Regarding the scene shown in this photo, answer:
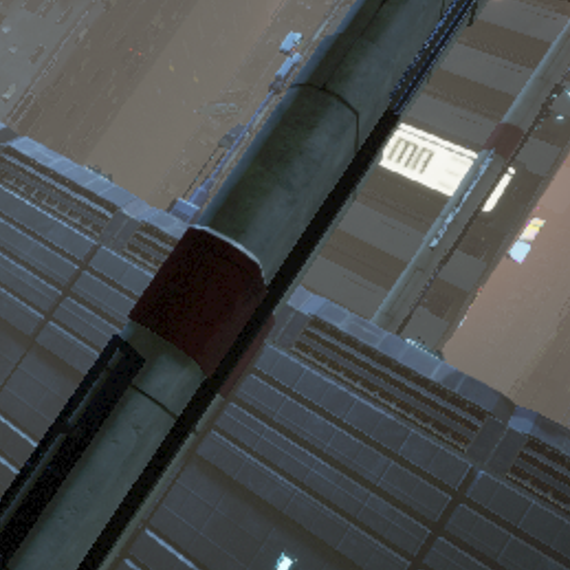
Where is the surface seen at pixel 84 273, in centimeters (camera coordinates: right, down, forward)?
(-614, -33, 2072)

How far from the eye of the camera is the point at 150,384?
637 cm

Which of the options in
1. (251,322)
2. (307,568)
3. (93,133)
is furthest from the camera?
(93,133)

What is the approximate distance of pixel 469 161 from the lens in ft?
109

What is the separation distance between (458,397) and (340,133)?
44.4 feet

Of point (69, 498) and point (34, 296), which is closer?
point (69, 498)

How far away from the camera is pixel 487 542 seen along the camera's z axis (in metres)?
17.7

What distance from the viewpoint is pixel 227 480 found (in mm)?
18628

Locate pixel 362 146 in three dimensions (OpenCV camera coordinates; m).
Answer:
(0.73, -1.47, 8.11)

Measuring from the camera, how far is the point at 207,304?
6584 mm

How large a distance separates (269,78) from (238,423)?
182 feet

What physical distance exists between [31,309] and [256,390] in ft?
24.1

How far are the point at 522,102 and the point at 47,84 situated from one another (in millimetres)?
29112

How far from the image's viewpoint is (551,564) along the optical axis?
17.5m

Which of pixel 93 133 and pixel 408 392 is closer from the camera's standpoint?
pixel 408 392

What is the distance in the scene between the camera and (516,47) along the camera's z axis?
3693 cm

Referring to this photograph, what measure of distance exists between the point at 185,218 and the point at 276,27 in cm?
5337

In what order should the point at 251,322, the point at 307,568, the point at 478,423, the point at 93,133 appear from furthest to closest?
the point at 93,133, the point at 478,423, the point at 307,568, the point at 251,322

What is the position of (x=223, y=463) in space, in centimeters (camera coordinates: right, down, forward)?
(-172, 476, 1858)

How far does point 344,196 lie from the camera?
7972 millimetres

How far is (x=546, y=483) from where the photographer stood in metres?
18.5

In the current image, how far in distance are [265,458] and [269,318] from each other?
11236 mm
